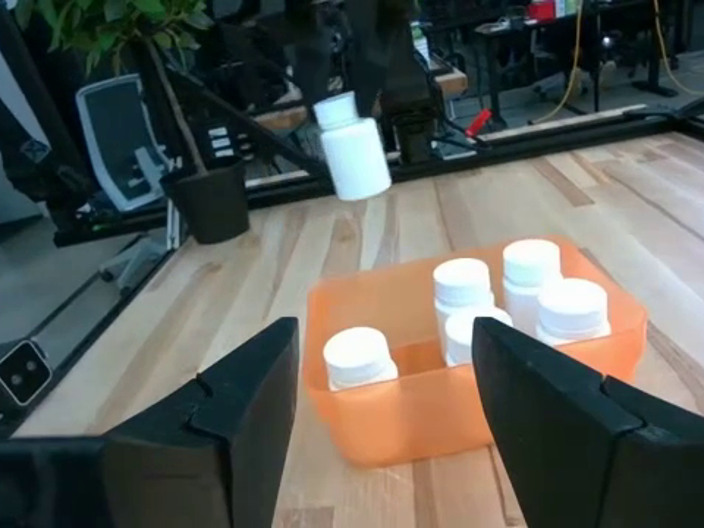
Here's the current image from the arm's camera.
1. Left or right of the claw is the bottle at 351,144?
Left.
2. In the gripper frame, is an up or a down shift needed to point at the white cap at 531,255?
Down.
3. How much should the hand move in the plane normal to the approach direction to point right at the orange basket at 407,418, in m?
0.018 metres to the right, then 0.111 metres down.
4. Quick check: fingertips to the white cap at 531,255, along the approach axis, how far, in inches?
6.5 inches.
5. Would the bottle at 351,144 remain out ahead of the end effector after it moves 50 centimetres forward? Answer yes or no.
No.
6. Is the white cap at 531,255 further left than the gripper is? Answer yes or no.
No.
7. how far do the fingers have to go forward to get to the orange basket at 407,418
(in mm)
113 millimetres.
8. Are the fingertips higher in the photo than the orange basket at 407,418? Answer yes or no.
Yes.
